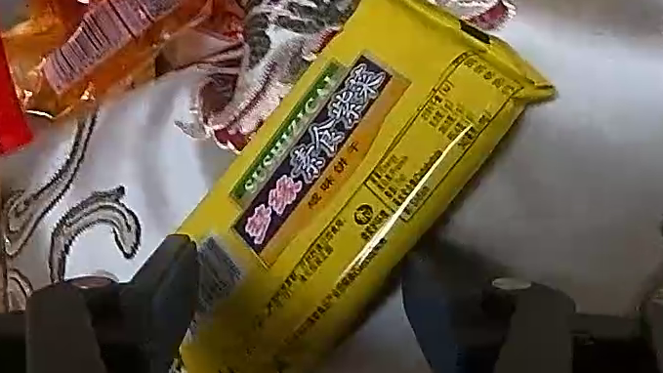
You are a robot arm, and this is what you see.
In real life, the yellow snack bar at pixel (413,96) is about 9.7 centimeters long.
